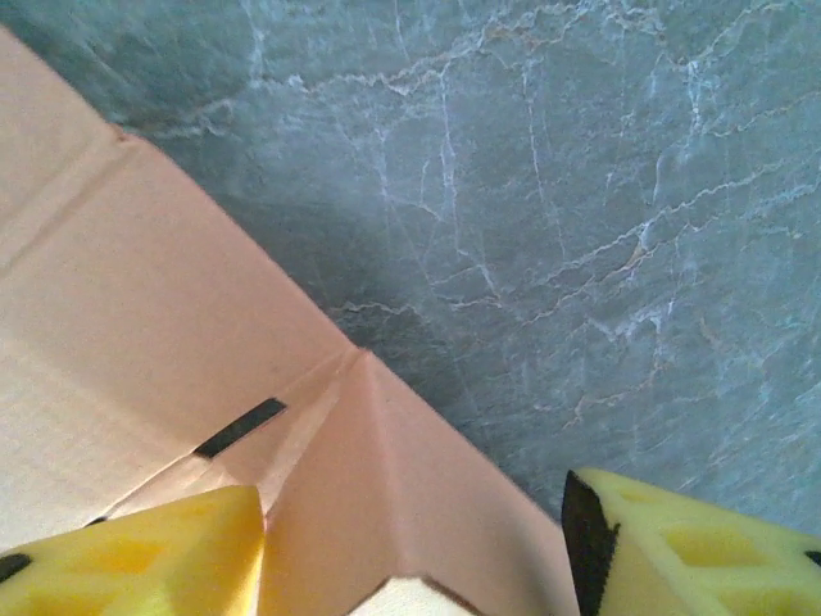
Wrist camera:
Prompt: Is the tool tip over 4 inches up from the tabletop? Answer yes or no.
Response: No.

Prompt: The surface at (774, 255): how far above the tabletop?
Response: Roughly 0.0 inches.

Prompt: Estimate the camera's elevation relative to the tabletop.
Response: Roughly 4.2 inches.

